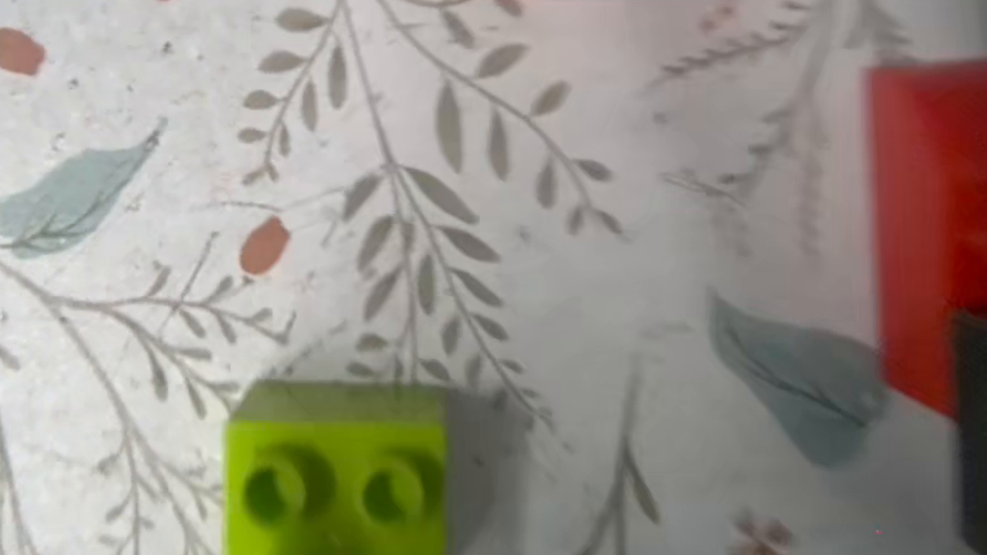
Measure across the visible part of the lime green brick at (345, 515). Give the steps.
Physical size: about 3.1 cm
Endpoints: (226, 515), (445, 516)
Size in pixels = sqrt((445 - 226)^2 + (516 - 515)^2) = 219 px
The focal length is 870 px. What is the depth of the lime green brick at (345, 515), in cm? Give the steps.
Distance from the camera = focal length * physical size / size in pixels = 870 * 3.1 / 219 = 12.3 cm
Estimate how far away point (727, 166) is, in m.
0.14
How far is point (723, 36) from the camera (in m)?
0.14
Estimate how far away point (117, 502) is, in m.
0.14
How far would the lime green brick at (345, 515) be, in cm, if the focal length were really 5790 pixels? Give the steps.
Distance from the camera = focal length * physical size / size in pixels = 5790 * 3.1 / 219 = 82.0 cm
